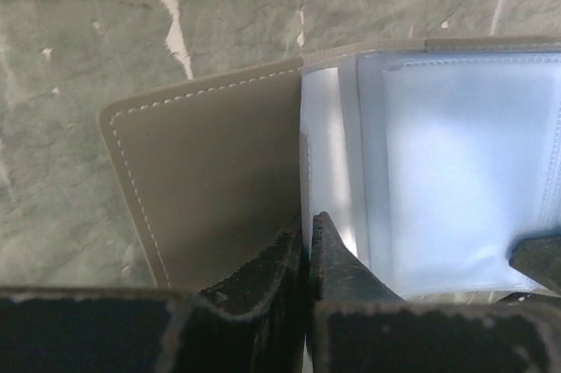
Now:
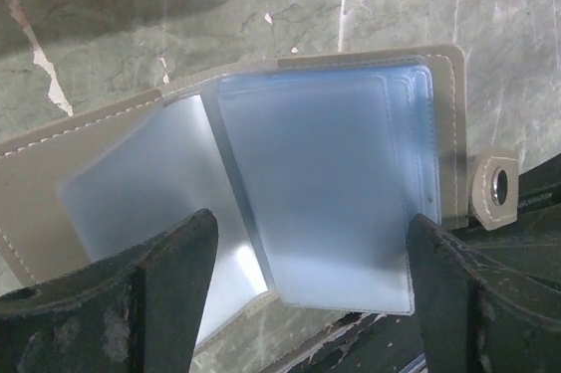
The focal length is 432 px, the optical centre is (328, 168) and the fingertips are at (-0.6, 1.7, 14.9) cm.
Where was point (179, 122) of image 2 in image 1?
[314, 95]
